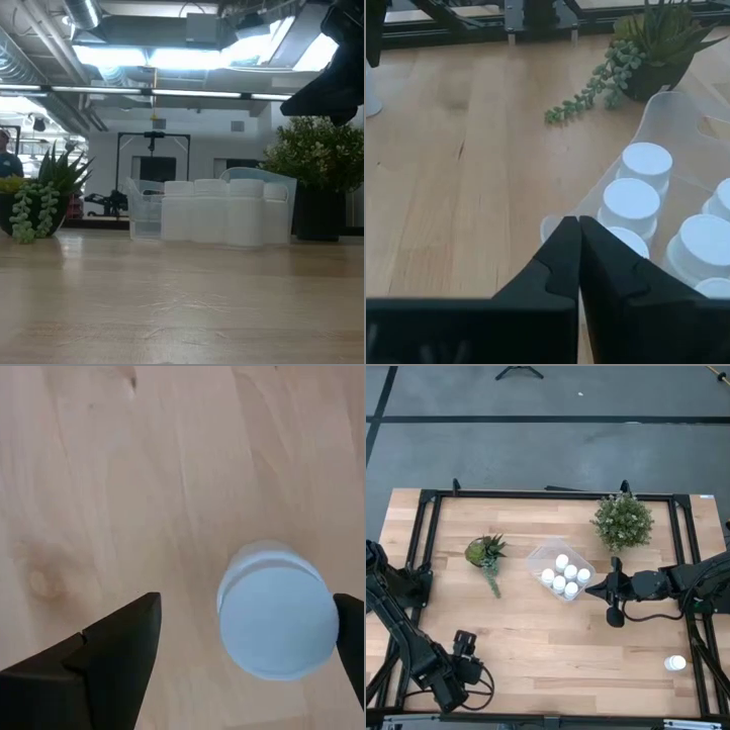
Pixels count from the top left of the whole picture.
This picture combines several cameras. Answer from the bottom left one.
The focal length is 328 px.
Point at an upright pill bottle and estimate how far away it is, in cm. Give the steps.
Pixel: (277, 623)
Edge pixels: (218, 617), (335, 604)
Apparent size = sqrt((335 - 218)^2 + (617 - 604)^2) = 118 px
Actual size ≈ 3.4 cm
Depth = focal length * actual size / apparent size = 328 * 3.4 / 118 = 9.5 cm
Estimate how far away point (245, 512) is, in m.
0.163
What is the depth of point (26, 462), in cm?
17.3
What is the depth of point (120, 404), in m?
0.164
